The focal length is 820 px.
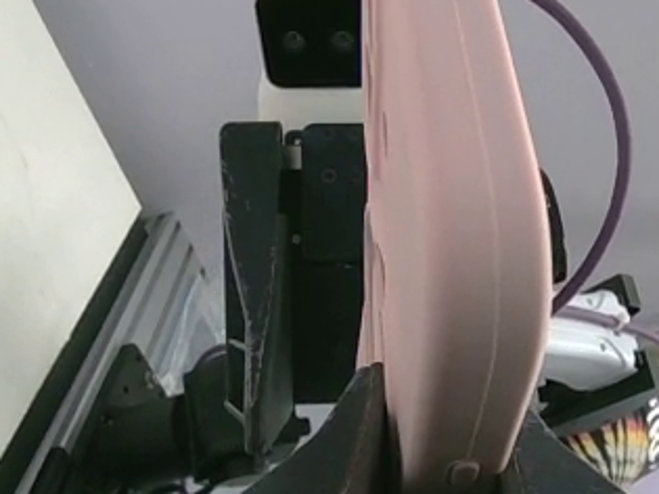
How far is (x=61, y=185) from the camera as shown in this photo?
0.689 m

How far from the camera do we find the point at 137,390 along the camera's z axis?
682mm

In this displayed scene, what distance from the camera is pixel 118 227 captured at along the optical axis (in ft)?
2.511

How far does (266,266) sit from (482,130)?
19.1 cm

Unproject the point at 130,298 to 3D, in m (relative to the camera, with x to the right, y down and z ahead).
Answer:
(-0.169, 0.046, 0.743)

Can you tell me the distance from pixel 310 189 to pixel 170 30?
0.524 meters

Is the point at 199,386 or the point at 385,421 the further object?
the point at 199,386

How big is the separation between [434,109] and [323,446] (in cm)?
4.6

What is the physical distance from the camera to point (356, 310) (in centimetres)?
30.0

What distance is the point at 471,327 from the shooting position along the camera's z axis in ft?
0.254

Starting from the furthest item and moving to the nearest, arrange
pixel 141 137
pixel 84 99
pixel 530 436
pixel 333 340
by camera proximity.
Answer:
pixel 141 137
pixel 84 99
pixel 333 340
pixel 530 436

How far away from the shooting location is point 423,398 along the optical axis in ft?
0.285

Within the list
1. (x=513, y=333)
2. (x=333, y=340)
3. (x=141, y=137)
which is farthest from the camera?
(x=141, y=137)

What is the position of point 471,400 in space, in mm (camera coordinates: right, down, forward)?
(15, 16, 85)

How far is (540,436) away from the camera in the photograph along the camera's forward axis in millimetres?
103

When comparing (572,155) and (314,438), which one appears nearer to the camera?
(314,438)

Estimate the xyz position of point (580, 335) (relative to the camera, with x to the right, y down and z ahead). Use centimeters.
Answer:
(16.8, 5.9, 53.1)

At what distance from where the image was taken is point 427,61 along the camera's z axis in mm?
87

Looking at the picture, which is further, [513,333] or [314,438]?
[314,438]

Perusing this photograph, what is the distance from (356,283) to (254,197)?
0.157 feet

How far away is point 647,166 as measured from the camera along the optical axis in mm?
818

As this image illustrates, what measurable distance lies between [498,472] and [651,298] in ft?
2.889

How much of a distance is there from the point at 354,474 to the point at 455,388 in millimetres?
19
